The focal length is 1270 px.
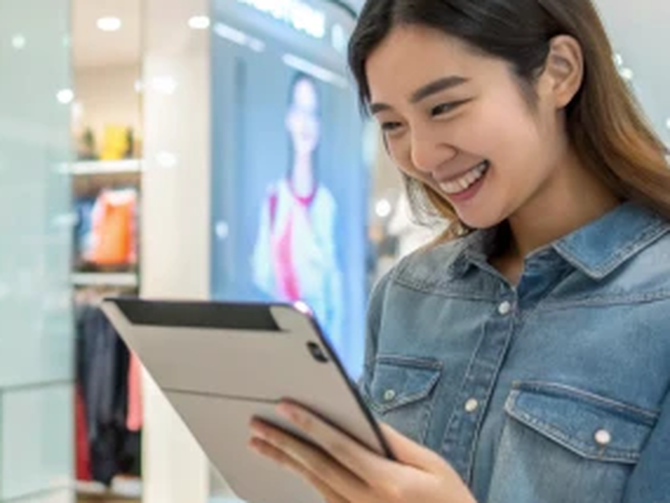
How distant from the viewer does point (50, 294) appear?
5.20m

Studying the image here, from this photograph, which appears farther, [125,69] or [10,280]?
[125,69]

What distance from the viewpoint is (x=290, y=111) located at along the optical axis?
7715 millimetres

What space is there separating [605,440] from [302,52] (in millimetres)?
7034

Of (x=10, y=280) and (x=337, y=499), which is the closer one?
(x=337, y=499)

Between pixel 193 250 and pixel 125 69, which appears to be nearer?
pixel 193 250

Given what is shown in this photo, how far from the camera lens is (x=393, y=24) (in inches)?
44.9

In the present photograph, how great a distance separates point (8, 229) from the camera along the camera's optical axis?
4922 millimetres

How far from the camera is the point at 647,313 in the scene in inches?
42.3

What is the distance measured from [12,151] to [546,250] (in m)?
4.10

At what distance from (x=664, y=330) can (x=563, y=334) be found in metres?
0.08

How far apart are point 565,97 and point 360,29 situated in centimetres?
19

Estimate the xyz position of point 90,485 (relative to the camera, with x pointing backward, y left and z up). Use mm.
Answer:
(-7289, 1427, -1371)

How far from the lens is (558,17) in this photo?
45.2 inches

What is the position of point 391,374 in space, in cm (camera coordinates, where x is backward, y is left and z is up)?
(-122, -5, -12)

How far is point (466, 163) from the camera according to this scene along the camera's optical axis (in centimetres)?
113

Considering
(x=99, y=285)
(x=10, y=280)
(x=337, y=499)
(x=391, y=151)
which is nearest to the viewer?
(x=337, y=499)

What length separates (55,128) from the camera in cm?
521

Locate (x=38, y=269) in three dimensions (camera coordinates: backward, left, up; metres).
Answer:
(-5.11, 1.22, -0.07)

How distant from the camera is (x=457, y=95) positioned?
1.11 meters

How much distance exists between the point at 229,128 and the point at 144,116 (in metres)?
0.54

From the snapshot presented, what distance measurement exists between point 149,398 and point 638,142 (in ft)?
19.9

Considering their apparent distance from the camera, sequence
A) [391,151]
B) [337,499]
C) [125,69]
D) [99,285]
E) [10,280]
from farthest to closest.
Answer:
[125,69], [99,285], [10,280], [391,151], [337,499]
